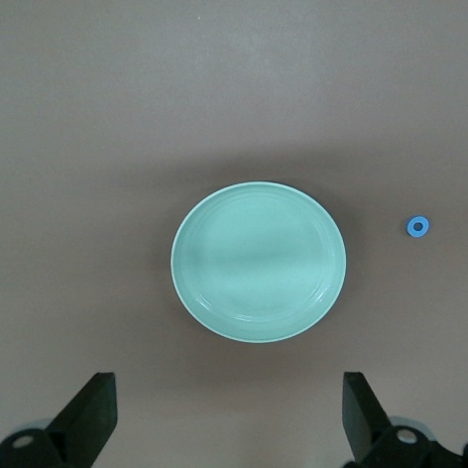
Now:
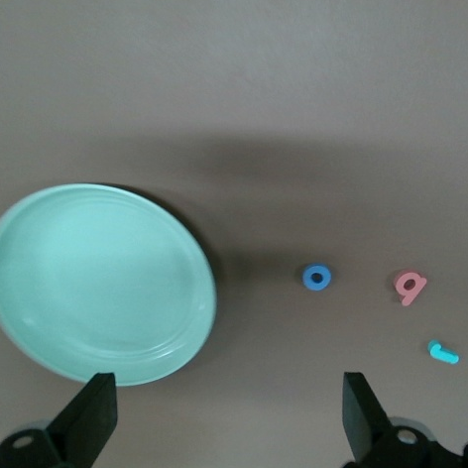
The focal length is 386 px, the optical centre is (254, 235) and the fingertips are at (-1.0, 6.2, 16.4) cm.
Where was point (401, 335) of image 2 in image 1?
out of view
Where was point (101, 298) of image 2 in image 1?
[252, 273]
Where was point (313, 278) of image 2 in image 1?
[415, 227]
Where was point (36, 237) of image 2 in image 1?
[202, 232]
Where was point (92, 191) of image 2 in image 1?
[244, 189]
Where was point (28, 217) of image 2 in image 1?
[198, 216]
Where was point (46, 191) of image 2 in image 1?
[214, 193]
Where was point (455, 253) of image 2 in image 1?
out of view
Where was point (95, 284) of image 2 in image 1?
[247, 262]
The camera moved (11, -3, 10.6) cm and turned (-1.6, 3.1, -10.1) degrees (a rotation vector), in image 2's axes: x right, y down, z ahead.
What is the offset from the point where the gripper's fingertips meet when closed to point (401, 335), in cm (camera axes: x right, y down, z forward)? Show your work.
In image 1: out of view, so can't triangulate
Depth by eye ≈ 37.6 cm
Right of the camera ≈ 14.4 cm
Down from the camera ≈ 9.9 cm
Offset = (right, down, depth) − fingertips = (14.4, 9.9, 37.6) − (-1.0, 6.2, 16.4) = (15.4, 3.7, 21.2) cm
Between the fingers? no
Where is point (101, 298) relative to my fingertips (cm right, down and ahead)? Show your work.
In image 1: (252, 273)
Lens distortion: small
Corrected for the turn = (252, 273) rotated by (1.6, -3.1, 10.1) degrees = (226, 259)
Disparity in x = 226 − 101 = 125 px
Pixels from centre = 226 − 254 = -28 px
Depth = (focal length × move right − pixels from centre × move ahead) ÷ disparity = (386 × 11 − (-28) × 10.6) ÷ 125 = (4246 − (-296.8)) ÷ 125 = 4542.8 ÷ 125 = 36.3 cm
Right of the camera ≈ -14.6 cm
Down from the camera ≈ 6.0 cm
Offset = (right, down, depth) − fingertips = (-14.6, 6.0, 36.3) − (-1.0, 6.2, 16.4) = (-13.6, -0.2, 19.9) cm
Between the fingers? no
